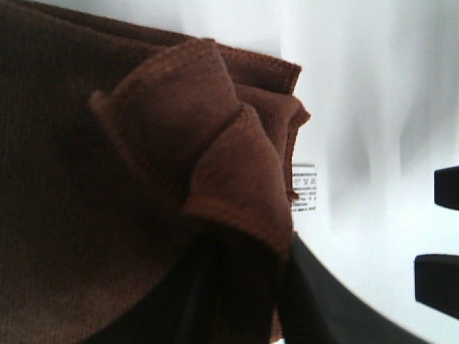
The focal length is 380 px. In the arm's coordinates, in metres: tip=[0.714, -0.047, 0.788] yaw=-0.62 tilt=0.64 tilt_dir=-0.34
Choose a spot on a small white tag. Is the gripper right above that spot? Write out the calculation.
Small white tag: pixel (303, 172)
Spot straight below the gripper: (176, 216)
Error right in the picture ≈ 0.075 m
Error up in the picture ≈ 0.008 m
Picture right, in the arm's axes = (cos(yaw), sin(yaw)) = (cos(-0.62), sin(-0.62)) = (0.814, -0.581)
Picture up, in the arm's axes = (-sin(yaw), cos(yaw)) = (0.581, 0.814)
Move = error right × picture right + error up × picture up = 0.075 × (0.814, -0.581) + 0.008 × (0.581, 0.814) = (0.066, -0.037) m
New position = tip + move = (0.714, -0.047) + (0.066, -0.037) = (0.780, -0.084) m
Length of the move = √(0.066² + (-0.037)²) = 0.076 m
Lined up (within 0.02 m)? 0.076 ≥ 0.02, so no
